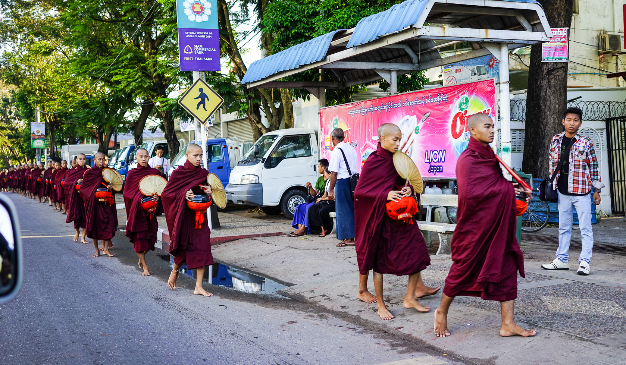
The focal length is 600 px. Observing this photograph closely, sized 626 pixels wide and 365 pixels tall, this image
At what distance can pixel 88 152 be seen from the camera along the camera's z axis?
38.6 m

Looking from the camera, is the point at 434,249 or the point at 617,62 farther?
the point at 617,62

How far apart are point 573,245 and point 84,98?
2514cm

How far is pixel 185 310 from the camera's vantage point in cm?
633

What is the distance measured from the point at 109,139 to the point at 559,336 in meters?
35.8

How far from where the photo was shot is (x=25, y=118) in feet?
153

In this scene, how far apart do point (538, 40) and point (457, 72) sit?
9.84 metres

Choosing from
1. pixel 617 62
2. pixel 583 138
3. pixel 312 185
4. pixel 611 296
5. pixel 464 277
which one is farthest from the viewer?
pixel 617 62

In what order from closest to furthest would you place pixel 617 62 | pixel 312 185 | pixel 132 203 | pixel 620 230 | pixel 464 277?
1. pixel 464 277
2. pixel 132 203
3. pixel 620 230
4. pixel 312 185
5. pixel 617 62

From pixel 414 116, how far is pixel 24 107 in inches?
1614

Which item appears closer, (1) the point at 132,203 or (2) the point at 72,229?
(1) the point at 132,203

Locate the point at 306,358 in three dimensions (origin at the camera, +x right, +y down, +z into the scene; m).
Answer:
(-0.05, 1.38, 4.70)

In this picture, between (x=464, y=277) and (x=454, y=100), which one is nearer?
(x=464, y=277)

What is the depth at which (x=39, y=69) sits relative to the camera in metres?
36.5

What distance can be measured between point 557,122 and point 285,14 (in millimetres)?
7260

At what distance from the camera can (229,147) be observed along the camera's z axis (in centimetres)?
1898

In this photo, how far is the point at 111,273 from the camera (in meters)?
8.74

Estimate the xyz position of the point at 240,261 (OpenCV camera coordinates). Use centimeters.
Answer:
(-118, 128, 970)

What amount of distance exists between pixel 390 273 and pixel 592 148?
308 centimetres

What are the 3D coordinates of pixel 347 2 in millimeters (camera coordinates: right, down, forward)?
(857, -4533, 14959)

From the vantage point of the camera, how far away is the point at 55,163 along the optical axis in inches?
892

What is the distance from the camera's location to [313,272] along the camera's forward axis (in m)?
8.12

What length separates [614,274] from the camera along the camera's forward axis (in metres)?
6.92
